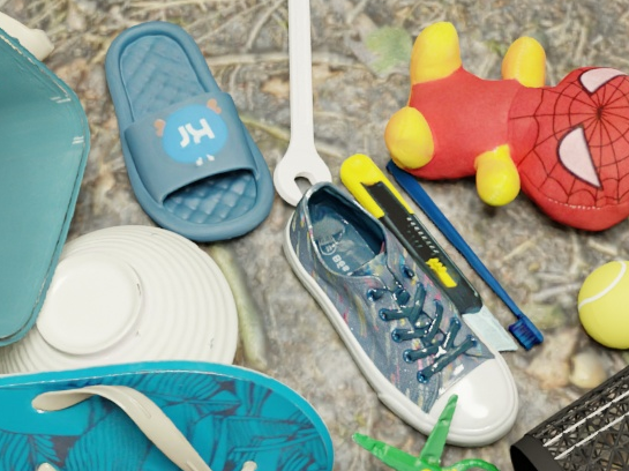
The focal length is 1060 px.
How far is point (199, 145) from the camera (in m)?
0.800
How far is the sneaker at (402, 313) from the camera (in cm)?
76.8
